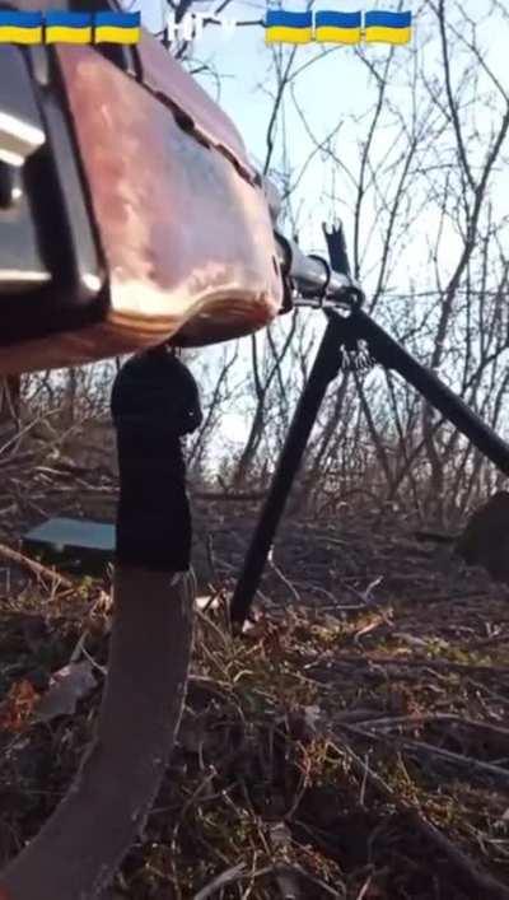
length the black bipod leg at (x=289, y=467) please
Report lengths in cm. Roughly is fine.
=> 34 cm
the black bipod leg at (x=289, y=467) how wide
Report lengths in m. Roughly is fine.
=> 0.02 m
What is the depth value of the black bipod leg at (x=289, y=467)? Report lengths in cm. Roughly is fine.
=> 233 cm
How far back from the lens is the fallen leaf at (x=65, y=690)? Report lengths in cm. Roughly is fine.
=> 219 cm
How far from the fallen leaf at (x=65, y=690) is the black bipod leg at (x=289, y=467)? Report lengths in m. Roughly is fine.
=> 0.35 m
